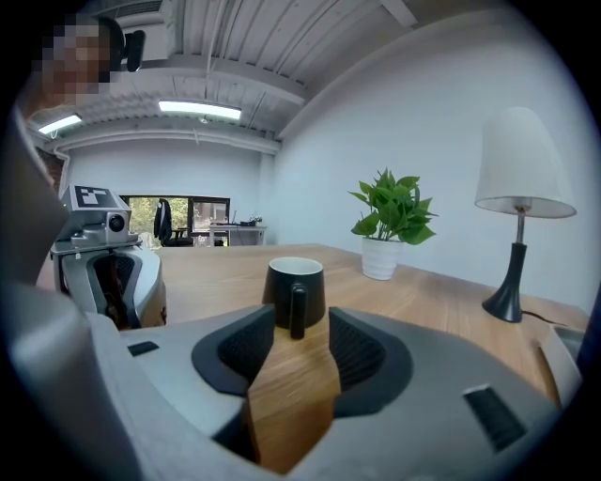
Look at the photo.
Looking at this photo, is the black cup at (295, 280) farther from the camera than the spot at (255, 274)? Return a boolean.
False
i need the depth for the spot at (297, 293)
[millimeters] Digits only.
126
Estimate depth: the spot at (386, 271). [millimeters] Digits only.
309
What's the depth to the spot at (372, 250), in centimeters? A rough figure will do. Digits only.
32
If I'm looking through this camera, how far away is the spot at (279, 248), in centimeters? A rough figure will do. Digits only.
63
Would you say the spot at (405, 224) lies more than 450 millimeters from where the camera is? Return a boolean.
False
